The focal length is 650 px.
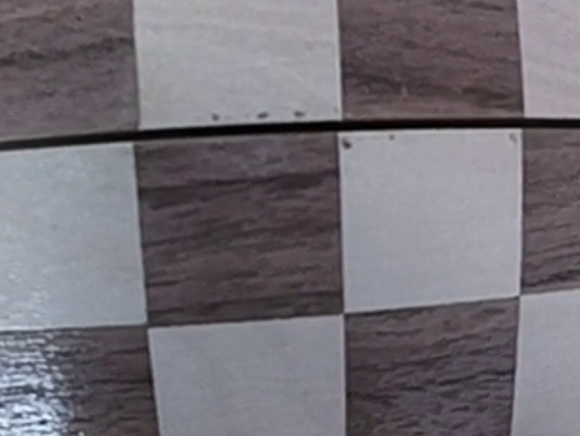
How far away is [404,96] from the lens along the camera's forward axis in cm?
9.9

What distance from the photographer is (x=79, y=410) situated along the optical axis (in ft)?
0.321

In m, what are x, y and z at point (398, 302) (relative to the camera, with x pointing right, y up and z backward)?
(0.017, -0.013, -0.102)

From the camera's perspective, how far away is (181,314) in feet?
0.322

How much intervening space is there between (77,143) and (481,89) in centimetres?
6.3

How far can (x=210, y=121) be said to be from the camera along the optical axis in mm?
96

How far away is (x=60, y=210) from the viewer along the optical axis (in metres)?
0.094

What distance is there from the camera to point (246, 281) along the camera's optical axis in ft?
0.324

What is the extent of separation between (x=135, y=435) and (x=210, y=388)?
0.015 meters

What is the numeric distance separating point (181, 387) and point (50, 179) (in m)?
0.038

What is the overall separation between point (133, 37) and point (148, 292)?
0.039 meters

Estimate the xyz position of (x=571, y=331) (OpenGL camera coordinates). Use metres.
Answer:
(0.050, -0.020, -0.108)

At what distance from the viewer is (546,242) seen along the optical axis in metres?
0.105

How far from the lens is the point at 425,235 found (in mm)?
102

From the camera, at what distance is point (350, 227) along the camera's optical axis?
0.100 meters

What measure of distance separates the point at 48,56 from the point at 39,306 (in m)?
0.038

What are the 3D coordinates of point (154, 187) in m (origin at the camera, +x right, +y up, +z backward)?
(-0.020, 0.005, -0.095)
